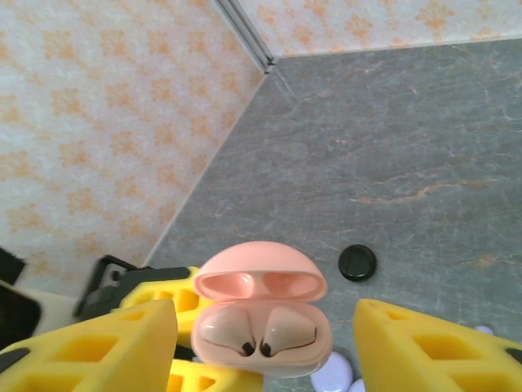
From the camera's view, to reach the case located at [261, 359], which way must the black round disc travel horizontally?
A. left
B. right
A
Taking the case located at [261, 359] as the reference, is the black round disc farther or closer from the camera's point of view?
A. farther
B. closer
A
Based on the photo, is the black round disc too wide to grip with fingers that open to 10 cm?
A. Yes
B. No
B
